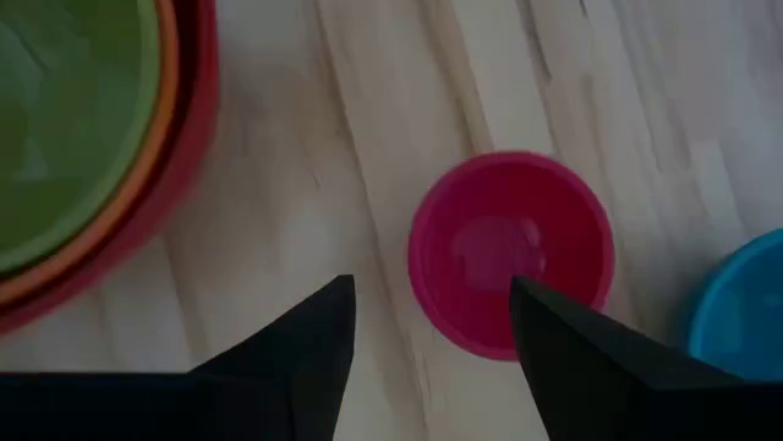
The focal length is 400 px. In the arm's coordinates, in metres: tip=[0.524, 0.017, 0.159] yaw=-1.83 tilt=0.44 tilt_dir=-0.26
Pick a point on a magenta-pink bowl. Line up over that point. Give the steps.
Magenta-pink bowl: pixel (512, 250)
Where the gripper would land: (413, 273)
Error right in the image ~ 0.067 m
Error up in the image ~ 0.014 m
Image right, in the arm's axes = (cos(yaw), sin(yaw)) = (cos(-1.83), sin(-1.83)) = (-0.256, -0.967)
Image up, in the arm's axes = (-sin(yaw), cos(yaw)) = (0.967, -0.256)
Move = error right * image right + error up * image up = 0.067 * (-0.256, -0.967) + 0.014 * (0.967, -0.256) = (-0.004, -0.068) m
Goal = tip + move = (0.524, 0.017) + (-0.004, -0.068) = (0.520, -0.051) m
Distance to move = sqrt((-0.004)**2 + (-0.068)**2) = 0.068 m
Lined up to begin with (within 0.02 m)? 0.068 >= 0.02, so no
